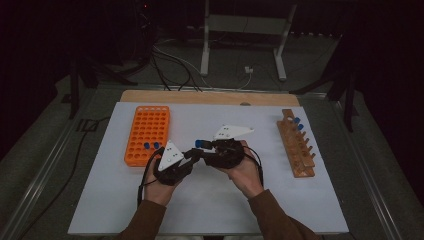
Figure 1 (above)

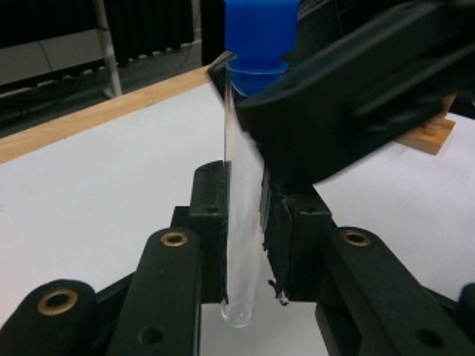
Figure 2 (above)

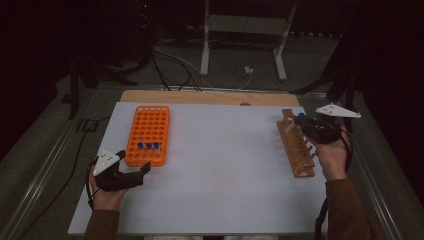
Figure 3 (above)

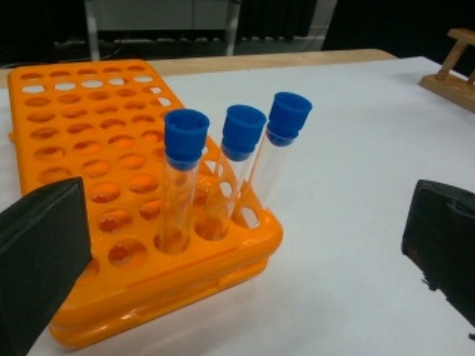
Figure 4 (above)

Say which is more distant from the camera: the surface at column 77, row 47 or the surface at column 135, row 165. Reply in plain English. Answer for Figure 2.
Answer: That would be the surface at column 77, row 47.
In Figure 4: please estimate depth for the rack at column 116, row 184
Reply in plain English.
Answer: It's 185mm away.
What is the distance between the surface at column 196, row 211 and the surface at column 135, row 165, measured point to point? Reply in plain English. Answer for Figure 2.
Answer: I'd say 286mm.
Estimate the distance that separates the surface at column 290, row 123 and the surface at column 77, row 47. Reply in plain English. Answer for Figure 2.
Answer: 1843mm or so.
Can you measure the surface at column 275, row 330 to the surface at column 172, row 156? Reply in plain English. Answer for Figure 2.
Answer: Around 215mm, point to point.
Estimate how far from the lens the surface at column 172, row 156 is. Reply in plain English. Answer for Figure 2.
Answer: I'd estimate 359mm.
